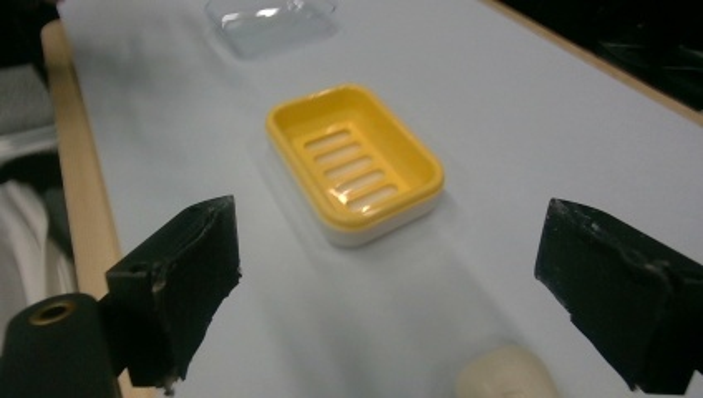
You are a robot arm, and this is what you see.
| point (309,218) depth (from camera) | 26.2 cm. |
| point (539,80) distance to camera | 38.7 cm. |
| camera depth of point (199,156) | 29.5 cm. |
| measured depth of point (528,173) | 30.0 cm. |
